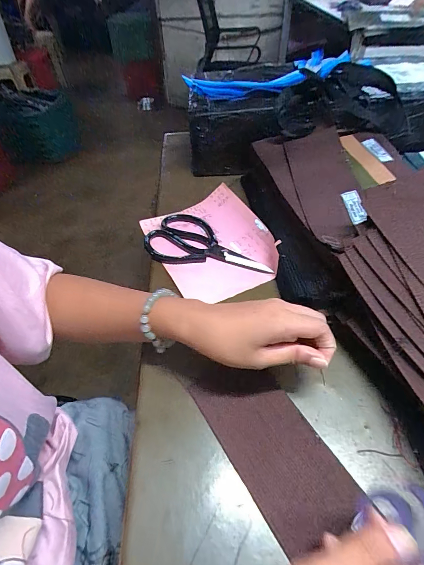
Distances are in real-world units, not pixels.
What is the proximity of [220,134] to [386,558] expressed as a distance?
1.824ft

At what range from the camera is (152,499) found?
264 millimetres

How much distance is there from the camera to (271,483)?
265 mm

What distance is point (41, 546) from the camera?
0.30m

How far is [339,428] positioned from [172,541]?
171 millimetres

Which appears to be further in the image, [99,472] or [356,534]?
[99,472]

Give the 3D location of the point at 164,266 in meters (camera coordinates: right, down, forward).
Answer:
(-0.067, -0.022, 0.441)

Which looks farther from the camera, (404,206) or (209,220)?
(209,220)

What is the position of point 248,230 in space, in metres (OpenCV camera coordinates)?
(0.053, -0.077, 0.460)

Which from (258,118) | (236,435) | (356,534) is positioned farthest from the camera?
(258,118)

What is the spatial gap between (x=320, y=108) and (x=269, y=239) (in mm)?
235

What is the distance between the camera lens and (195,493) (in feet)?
0.87

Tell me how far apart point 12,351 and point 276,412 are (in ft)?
0.85

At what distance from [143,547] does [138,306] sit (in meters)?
0.19

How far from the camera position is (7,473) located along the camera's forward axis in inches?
10.00

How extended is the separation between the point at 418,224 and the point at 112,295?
305mm

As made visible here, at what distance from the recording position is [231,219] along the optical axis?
0.49m

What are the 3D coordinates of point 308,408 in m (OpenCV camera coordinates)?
(0.093, 0.122, 0.303)

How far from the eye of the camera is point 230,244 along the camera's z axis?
1.532 ft

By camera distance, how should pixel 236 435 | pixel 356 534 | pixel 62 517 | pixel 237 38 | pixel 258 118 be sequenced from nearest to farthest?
pixel 356 534
pixel 236 435
pixel 62 517
pixel 258 118
pixel 237 38

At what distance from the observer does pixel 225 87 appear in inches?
20.90

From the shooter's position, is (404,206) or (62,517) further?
(62,517)

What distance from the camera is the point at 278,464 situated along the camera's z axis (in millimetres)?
275
